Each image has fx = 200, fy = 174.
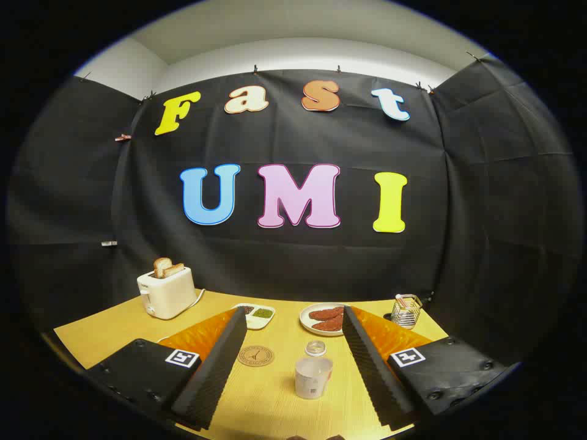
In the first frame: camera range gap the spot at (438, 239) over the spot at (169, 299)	281 mm
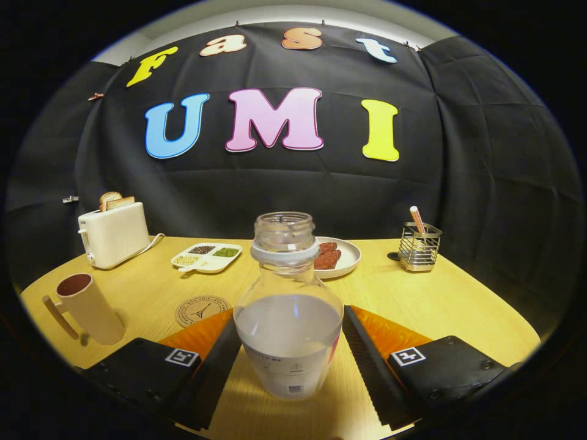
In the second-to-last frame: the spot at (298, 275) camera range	832 mm
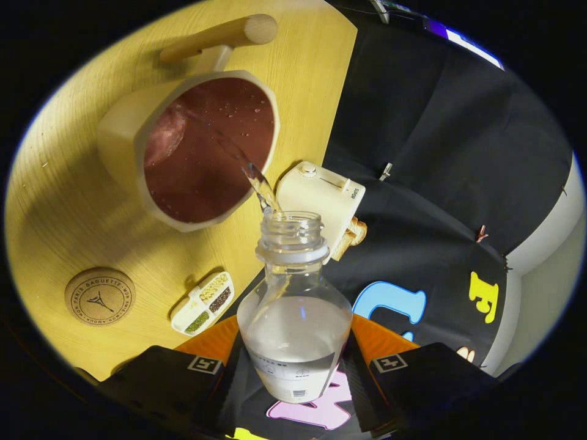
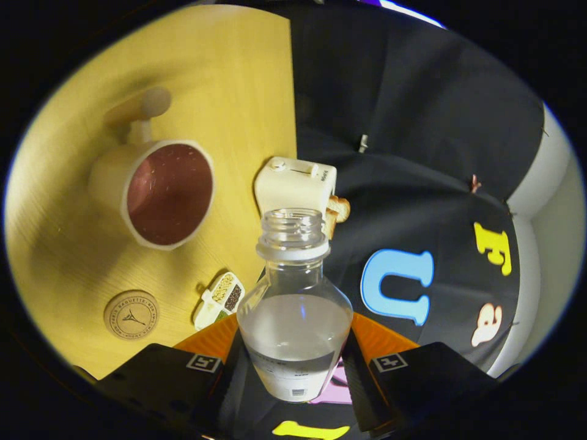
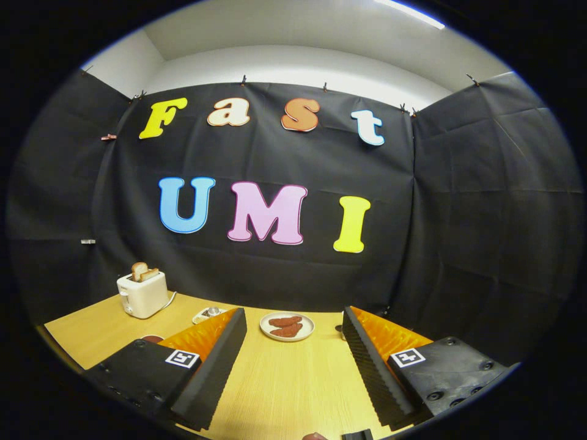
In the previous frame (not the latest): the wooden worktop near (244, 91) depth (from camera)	278 mm
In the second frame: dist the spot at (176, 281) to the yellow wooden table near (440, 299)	495 mm
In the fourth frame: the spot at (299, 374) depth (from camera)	76 mm
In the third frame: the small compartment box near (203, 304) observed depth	281 mm
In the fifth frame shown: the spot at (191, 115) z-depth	909 mm
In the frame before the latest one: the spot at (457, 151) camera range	755 mm
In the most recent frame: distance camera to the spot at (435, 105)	824 mm
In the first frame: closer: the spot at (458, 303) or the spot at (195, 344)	The spot at (195, 344)
